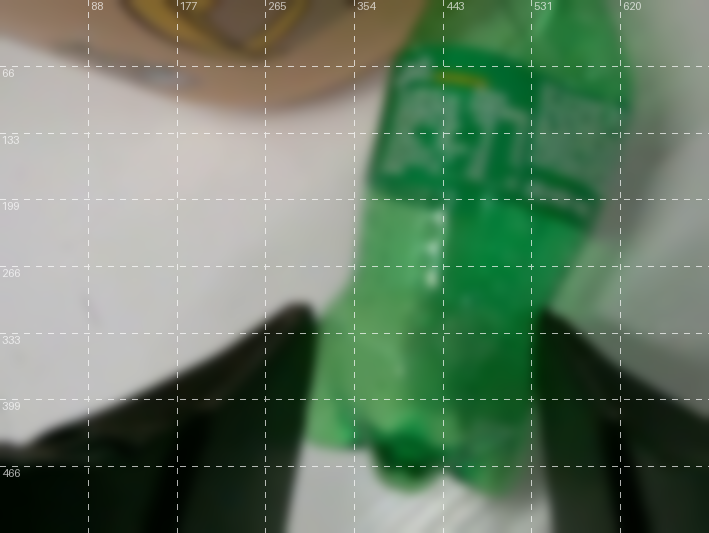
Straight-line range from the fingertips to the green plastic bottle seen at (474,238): 31 mm.
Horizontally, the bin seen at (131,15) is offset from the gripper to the left.
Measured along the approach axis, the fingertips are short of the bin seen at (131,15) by 66 mm.
